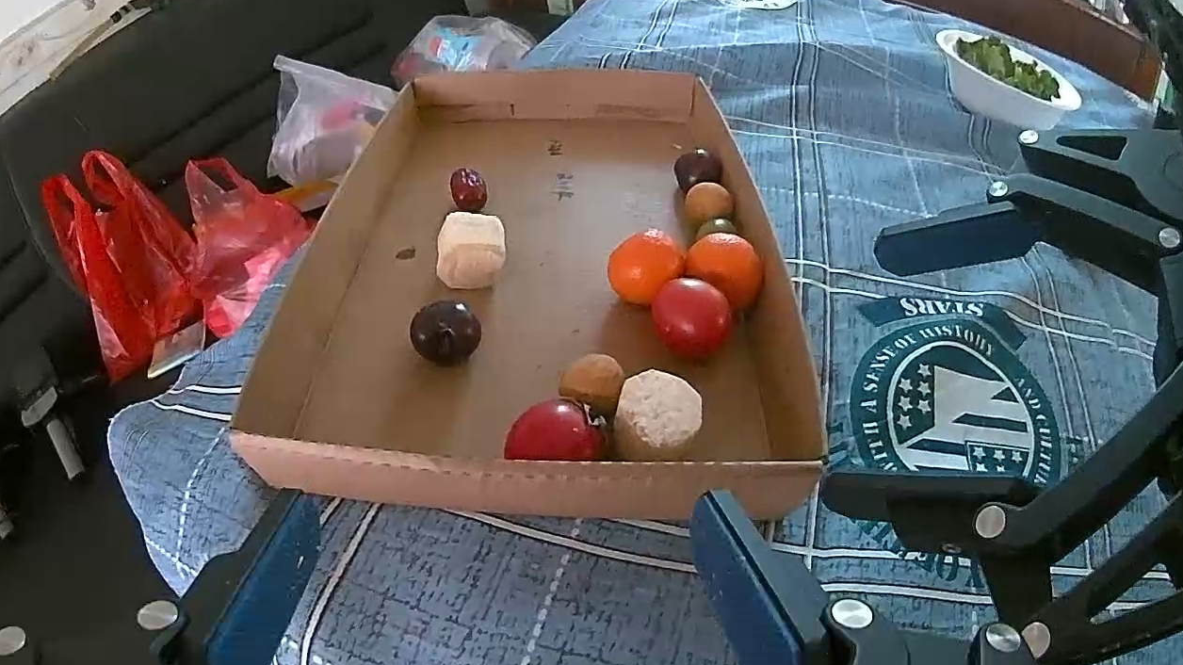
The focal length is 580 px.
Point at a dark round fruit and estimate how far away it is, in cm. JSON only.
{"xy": [445, 330], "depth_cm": 22.7}
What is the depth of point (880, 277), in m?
0.254
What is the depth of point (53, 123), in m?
0.719
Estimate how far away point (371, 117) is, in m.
0.828
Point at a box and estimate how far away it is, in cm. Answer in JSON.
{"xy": [341, 411], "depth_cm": 23.0}
